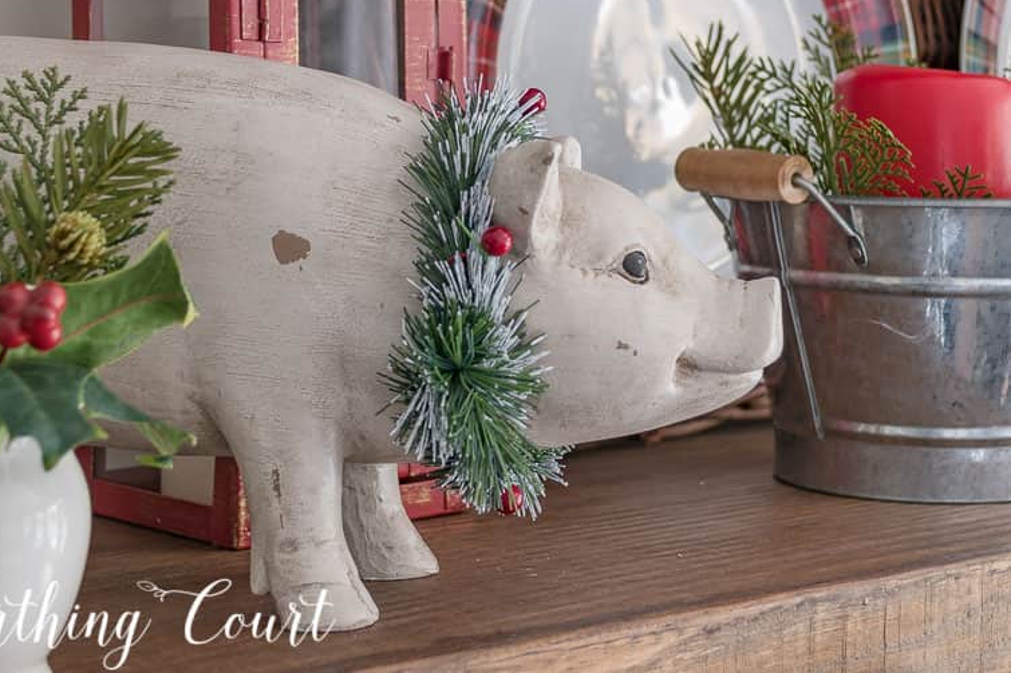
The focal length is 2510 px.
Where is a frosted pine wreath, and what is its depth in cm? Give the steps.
Position in the image: (469, 313)
Opposite edges: (457, 92), (477, 510)
Apparent size = √((477 − 457)² + (510 − 92)²) = 418 px
Physical size ≈ 18.4 cm
Depth = focal length × physical size ÷ apparent size = 2510 × 18.4 ÷ 418 = 110.5 cm
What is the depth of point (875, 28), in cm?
163.5
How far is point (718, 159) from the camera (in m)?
1.364
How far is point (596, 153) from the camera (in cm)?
152.9
